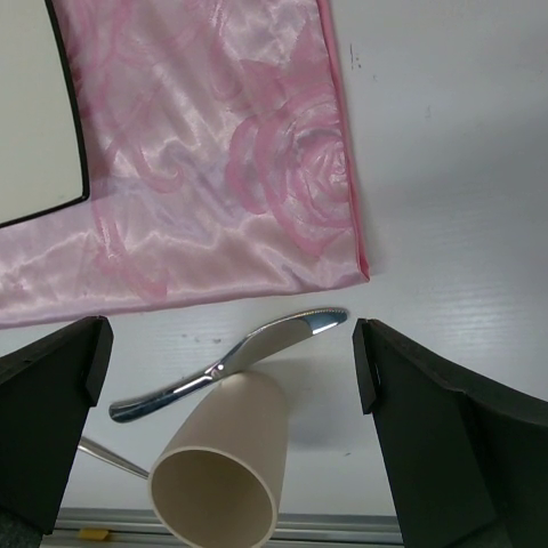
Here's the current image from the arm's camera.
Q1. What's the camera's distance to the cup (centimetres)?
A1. 30.0

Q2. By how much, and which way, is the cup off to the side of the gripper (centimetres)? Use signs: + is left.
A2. 1.5

